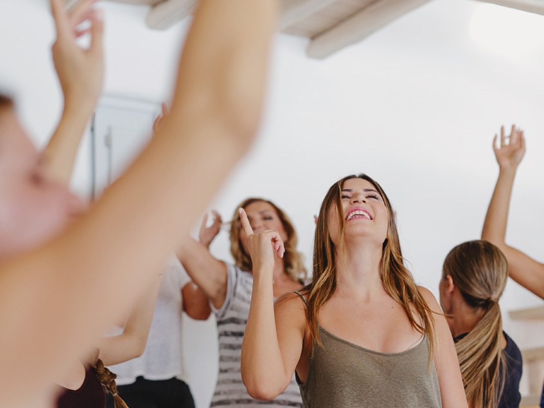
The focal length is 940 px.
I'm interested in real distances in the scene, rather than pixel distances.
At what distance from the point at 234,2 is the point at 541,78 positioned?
5439 mm

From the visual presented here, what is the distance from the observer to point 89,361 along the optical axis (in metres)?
2.18

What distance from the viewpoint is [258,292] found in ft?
7.04

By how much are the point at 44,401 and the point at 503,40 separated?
5.35 m

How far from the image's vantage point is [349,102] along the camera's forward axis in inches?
200

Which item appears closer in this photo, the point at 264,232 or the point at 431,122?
the point at 264,232

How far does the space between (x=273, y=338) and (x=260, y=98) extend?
1.60 metres

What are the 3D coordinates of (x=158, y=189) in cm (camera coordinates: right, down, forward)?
(-7, -1, 60)

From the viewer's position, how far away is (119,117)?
4.45m

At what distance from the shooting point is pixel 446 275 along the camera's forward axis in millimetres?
3177

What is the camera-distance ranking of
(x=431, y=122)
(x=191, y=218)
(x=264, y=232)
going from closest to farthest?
(x=191, y=218) → (x=264, y=232) → (x=431, y=122)

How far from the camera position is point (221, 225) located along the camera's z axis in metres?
4.31

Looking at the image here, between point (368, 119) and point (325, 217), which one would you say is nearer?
point (325, 217)

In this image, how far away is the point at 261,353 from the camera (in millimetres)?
2132

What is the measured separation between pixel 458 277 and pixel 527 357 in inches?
88.1

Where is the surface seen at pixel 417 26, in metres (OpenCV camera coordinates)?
(0.82, -1.01, 5.34)

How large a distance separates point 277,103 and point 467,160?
1248 mm

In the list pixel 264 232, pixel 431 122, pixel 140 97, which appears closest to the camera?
pixel 264 232

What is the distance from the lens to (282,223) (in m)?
3.81

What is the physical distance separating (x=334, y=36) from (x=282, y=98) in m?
0.43

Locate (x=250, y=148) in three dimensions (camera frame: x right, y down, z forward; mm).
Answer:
(-14, -36, 614)

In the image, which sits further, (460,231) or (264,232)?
(460,231)

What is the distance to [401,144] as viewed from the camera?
522 centimetres
